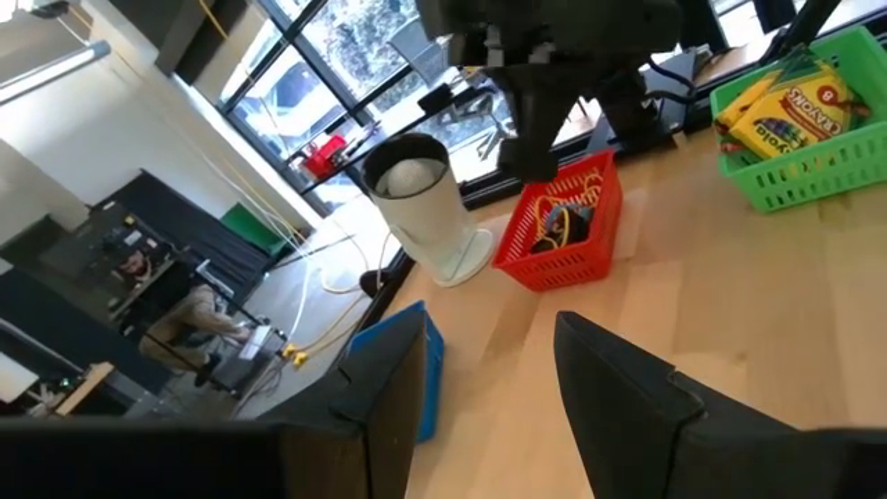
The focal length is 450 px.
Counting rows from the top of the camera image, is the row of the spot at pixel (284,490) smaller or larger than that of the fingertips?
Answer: larger
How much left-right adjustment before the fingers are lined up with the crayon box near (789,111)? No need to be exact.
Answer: right 26 cm
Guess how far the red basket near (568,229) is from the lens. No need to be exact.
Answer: 43 cm
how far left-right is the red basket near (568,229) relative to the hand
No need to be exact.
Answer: right 11 cm
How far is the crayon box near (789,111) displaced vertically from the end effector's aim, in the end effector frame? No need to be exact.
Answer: up 4 cm
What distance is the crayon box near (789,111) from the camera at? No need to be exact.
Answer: 36 cm
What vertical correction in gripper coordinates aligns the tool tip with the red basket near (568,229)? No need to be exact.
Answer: down 7 cm
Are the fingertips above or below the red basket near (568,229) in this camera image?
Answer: below
